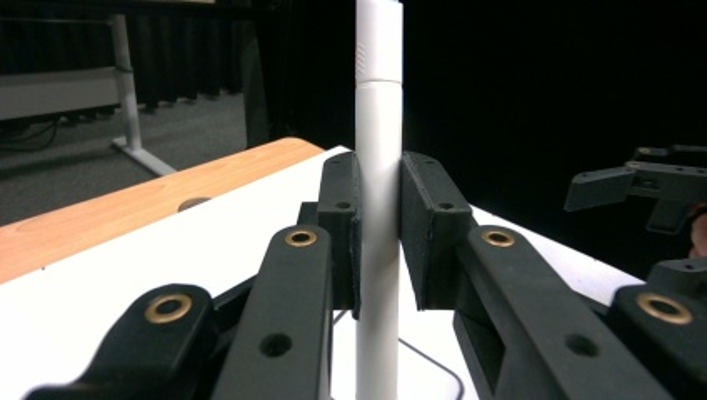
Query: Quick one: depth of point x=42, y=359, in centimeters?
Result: about 22.3 cm
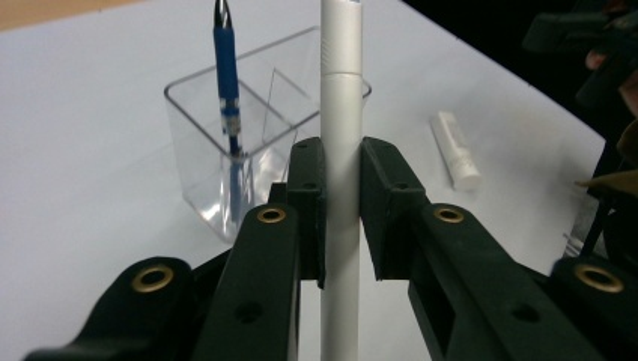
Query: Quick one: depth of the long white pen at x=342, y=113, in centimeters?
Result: about 9.2 cm
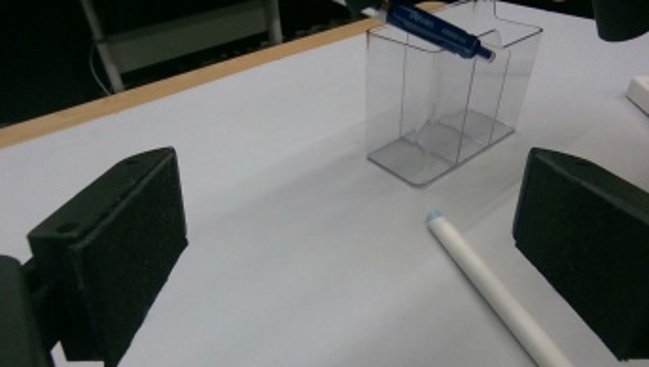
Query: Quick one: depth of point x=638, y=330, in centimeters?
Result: about 6.9 cm
